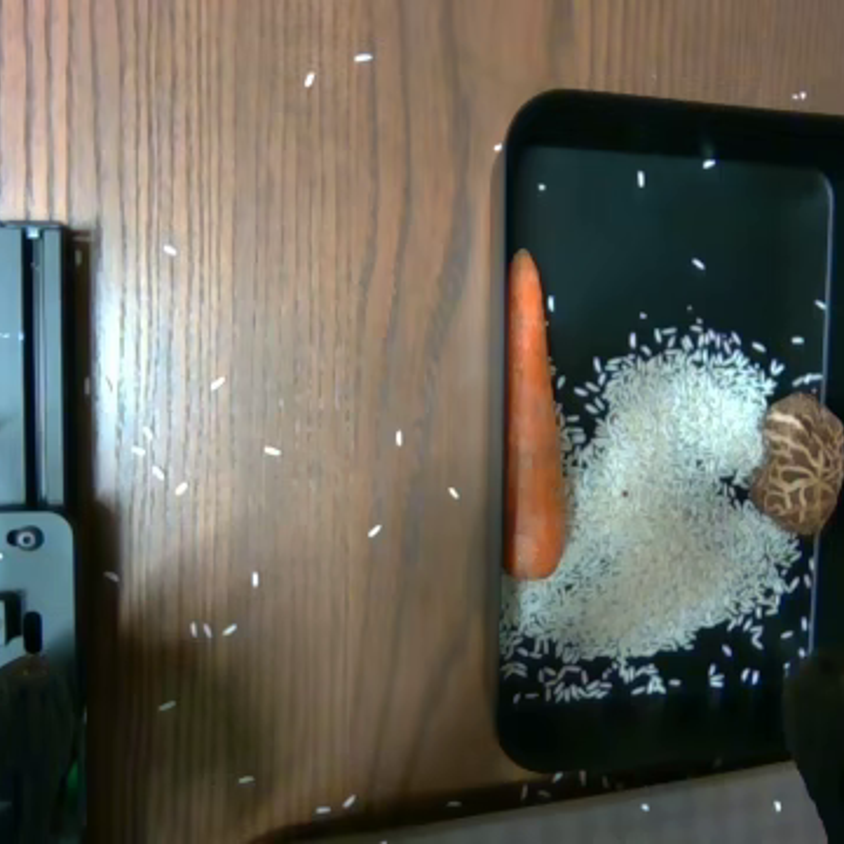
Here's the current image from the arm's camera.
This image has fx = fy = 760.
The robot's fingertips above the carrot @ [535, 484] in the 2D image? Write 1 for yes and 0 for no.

0.

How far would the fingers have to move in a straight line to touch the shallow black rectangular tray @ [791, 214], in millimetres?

Around 332 millimetres, I'd say.

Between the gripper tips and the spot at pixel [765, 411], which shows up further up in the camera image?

In the camera image, the spot at pixel [765, 411] appears further up.

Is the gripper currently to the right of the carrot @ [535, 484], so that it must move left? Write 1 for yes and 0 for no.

0

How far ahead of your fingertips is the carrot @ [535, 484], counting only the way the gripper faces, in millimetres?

Close to 196 millimetres.

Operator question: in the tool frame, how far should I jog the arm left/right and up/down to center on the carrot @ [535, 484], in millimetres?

It's 43 millimetres right and 86 millimetres down.

